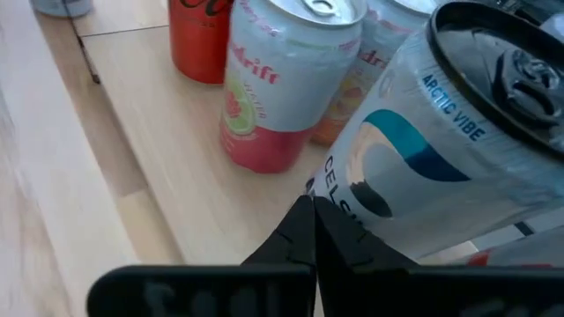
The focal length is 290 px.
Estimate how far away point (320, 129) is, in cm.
21.5
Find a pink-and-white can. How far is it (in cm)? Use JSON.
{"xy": [282, 84], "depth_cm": 13.1}
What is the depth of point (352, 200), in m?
0.100
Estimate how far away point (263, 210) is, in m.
0.193
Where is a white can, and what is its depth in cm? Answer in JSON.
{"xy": [423, 167], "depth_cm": 7.5}
